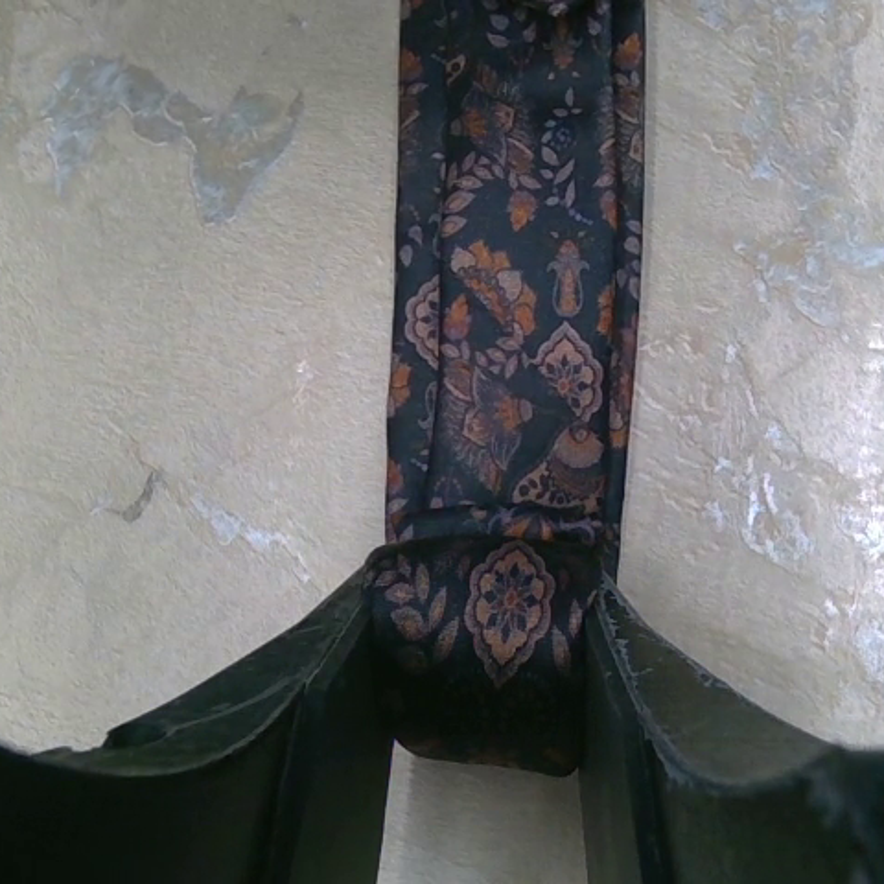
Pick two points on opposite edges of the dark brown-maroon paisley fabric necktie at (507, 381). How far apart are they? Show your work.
True size ≈ 4.8 cm
Opposite edges: (391, 375), (630, 389)
Size in pixels = √((630 - 391)² + (389 - 375)²) = 239 px
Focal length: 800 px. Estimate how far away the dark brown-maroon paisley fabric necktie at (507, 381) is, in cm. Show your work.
Depth = focal length · true size / size in pixels = 800 · 4.8 / 239 = 16.1 cm
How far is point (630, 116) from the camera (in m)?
0.164
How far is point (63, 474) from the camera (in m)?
0.170
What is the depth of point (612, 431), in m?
0.158
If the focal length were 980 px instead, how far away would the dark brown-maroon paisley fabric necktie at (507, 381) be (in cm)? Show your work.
Depth = focal length · true size / size in pixels = 980 · 4.8 / 239 = 19.7 cm
